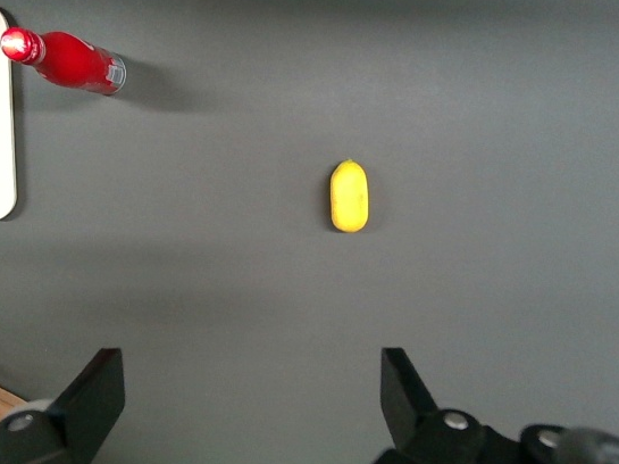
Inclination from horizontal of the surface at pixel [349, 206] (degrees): 3°
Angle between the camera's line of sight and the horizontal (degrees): 76°
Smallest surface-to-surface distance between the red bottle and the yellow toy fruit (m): 0.269 m
